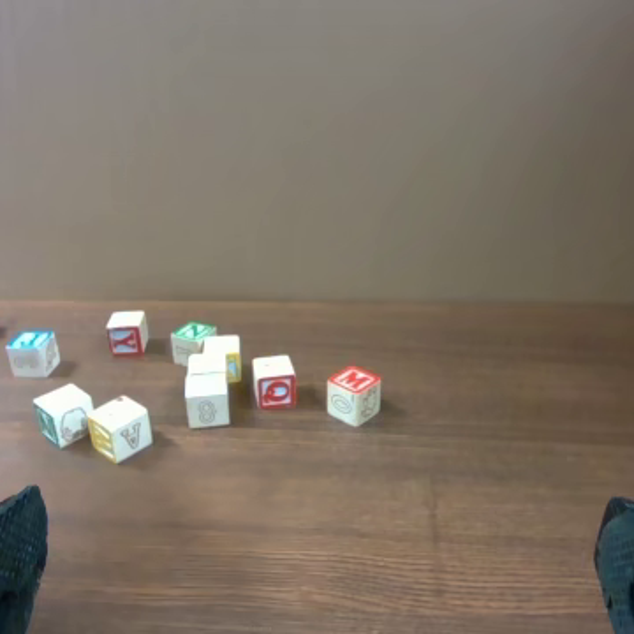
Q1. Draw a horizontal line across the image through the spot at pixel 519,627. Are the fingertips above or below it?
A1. In the image, the fingertips are above the spot at pixel 519,627.

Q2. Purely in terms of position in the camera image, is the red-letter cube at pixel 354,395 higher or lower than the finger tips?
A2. The red-letter cube at pixel 354,395 is higher in the camera image.

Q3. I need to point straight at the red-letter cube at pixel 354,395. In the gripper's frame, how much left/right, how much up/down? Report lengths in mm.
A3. Go 22 mm to the right and 154 mm down.

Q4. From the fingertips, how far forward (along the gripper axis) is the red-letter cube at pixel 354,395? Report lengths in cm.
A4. It's 28.2 cm.

